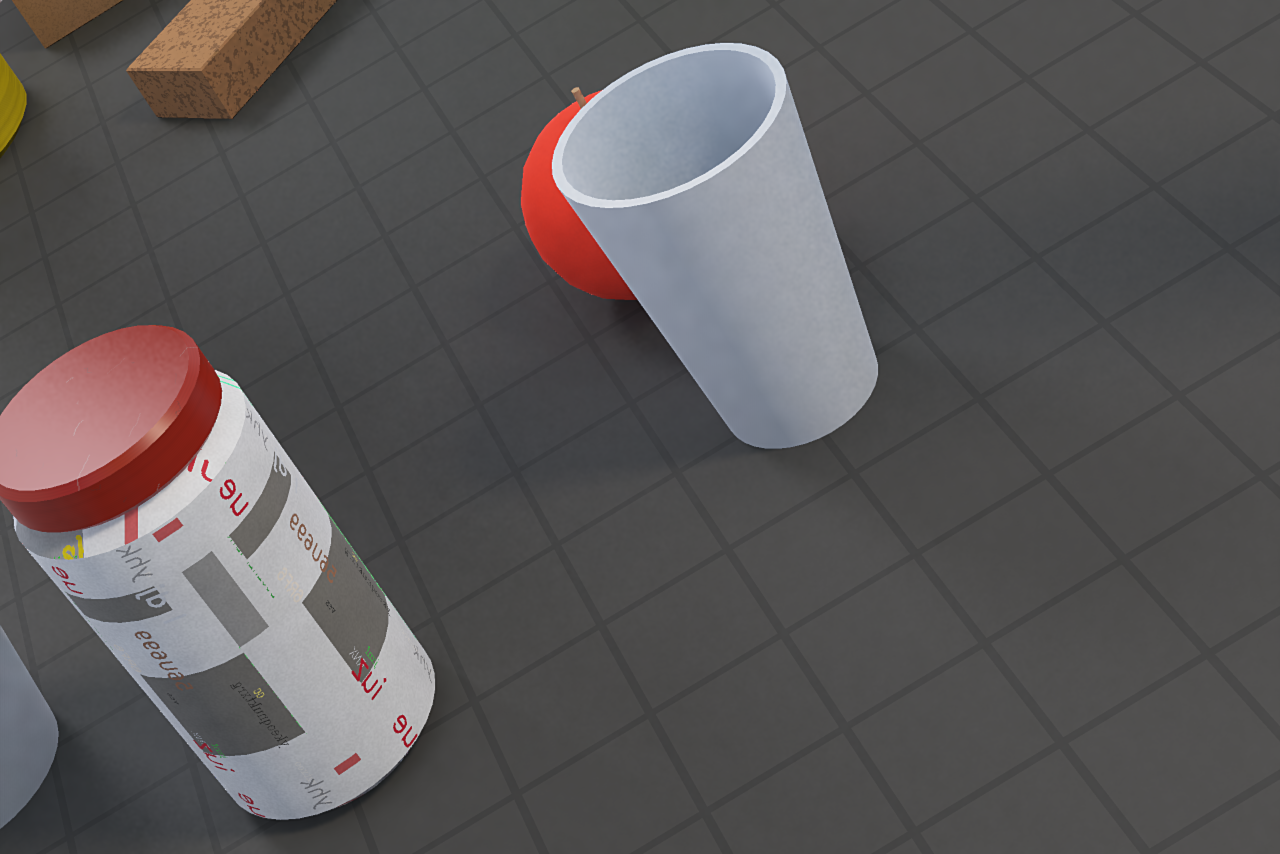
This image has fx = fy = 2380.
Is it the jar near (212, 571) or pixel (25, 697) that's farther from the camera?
pixel (25, 697)
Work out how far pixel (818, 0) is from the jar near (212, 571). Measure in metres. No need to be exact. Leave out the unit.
0.37
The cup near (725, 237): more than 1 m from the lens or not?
No
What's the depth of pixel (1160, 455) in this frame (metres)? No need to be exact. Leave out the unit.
0.62
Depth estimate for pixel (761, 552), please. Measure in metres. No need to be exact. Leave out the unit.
0.66
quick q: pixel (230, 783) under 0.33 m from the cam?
No
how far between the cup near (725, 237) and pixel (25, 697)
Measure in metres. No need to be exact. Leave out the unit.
0.26
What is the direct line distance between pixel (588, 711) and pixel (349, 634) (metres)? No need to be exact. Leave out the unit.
0.07
